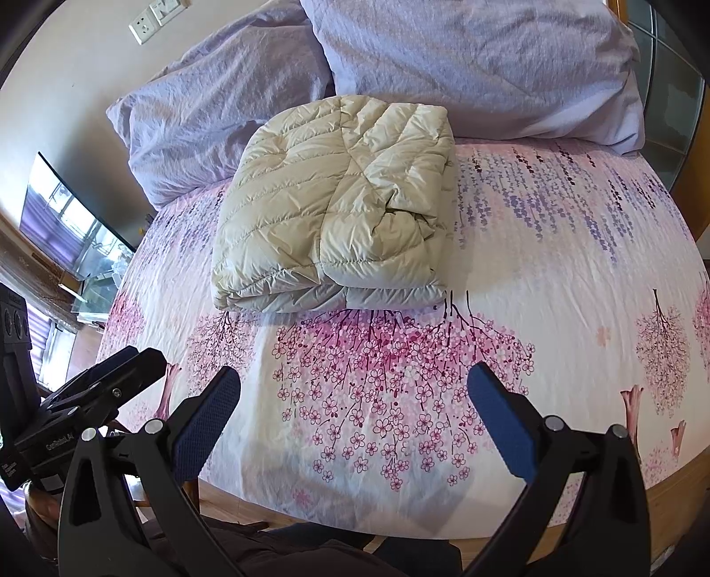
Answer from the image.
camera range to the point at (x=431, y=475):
7.5 inches
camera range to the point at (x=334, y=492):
7.9 inches
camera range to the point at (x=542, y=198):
11.5 inches
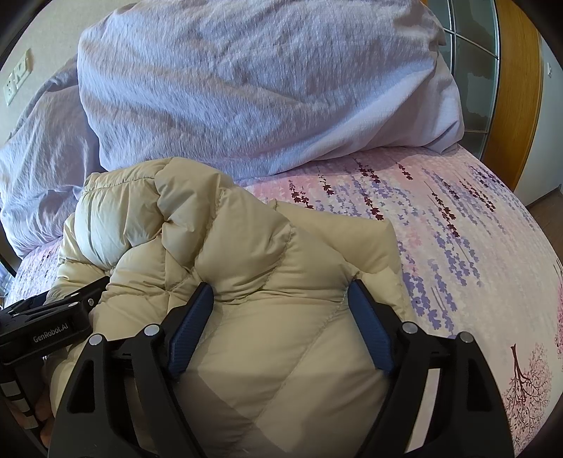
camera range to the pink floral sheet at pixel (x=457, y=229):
6.9 inches
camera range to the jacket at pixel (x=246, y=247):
4.0 inches
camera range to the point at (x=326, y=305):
4.0 inches
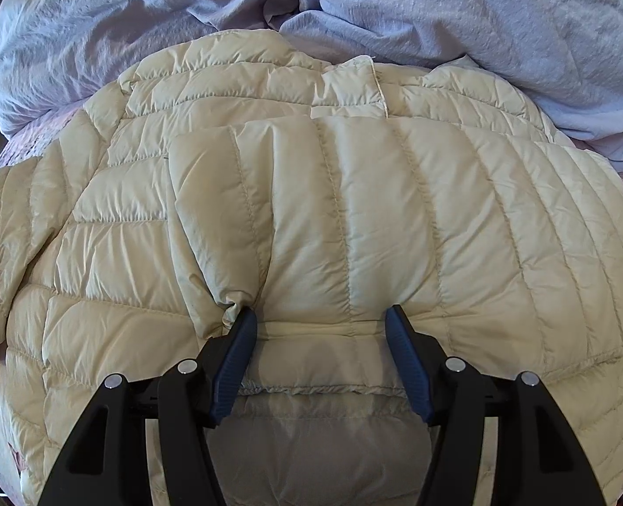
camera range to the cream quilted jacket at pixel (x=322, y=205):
5.0 inches
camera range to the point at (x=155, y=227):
5.3 inches
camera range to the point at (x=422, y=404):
2.6 inches
